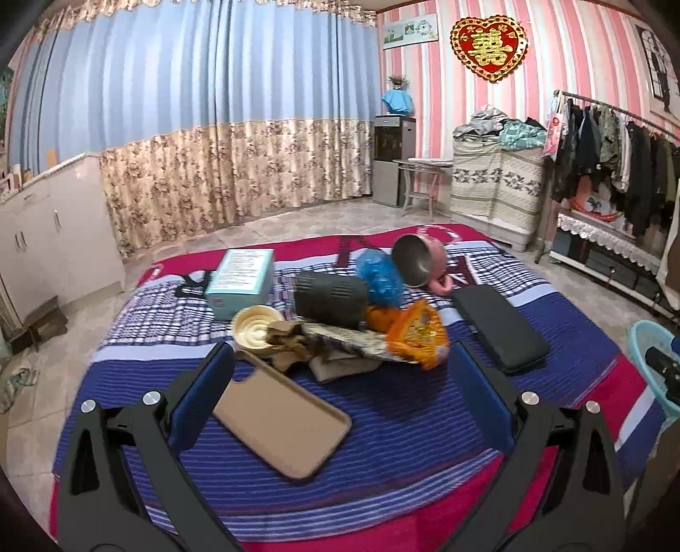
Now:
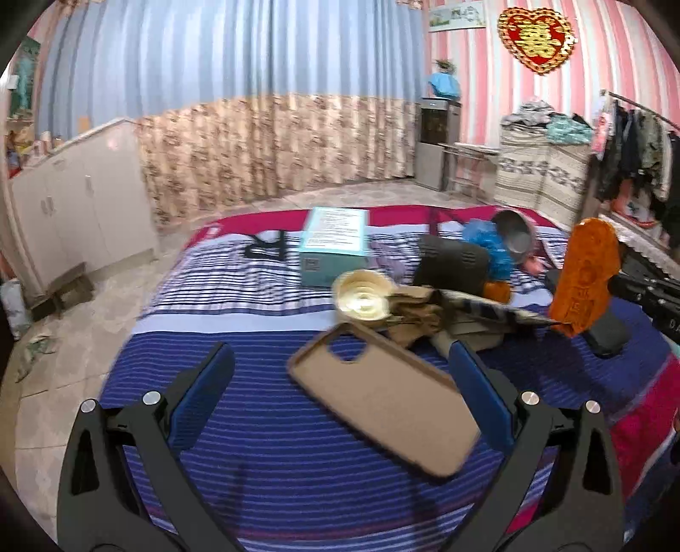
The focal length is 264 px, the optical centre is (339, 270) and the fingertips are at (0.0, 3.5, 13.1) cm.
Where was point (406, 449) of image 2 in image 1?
[271, 453]
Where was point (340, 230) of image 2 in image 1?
[242, 271]
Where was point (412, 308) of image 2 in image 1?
[286, 339]
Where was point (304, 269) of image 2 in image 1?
[215, 307]
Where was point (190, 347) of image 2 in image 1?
[131, 371]
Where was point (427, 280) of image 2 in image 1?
[303, 312]
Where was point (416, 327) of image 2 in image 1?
[294, 353]
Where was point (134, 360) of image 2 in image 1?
[93, 383]
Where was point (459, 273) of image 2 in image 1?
[330, 306]
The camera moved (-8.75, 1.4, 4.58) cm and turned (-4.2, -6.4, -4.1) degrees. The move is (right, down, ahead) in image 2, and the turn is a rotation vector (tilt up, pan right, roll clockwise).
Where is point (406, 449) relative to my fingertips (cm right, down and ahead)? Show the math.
Same point in image 1: (271, 453)
Lens distortion: too large to triangulate
Depth ≈ 13.6 cm
Right of the camera ≈ 4.2 cm
Down from the camera ≈ 11.5 cm
Offset = (right, down, depth) - fingertips = (4.2, 11.5, 13.6) - (0.0, 3.5, 13.1) = (4.2, 8.0, 0.5) cm
If I closed now, would that point be between the fingertips? no
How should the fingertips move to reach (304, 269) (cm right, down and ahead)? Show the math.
Same point in image 1: (215, 307)
Lens distortion: too large to triangulate
Depth ≈ 27.4 cm
Right of the camera = (x - centre x) * depth / focal length = (304 - 339) * 27.4 / 264 = -3.6 cm
Down from the camera = (y - centre y) * depth / focal length = (269 - 270) * 27.4 / 264 = -0.1 cm
Offset = (right, down, depth) - fingertips = (-3.6, -0.1, 27.4) - (0.0, 3.5, 13.1) = (-3.6, -3.6, 14.3) cm
If I closed now, would that point be between the fingertips? no
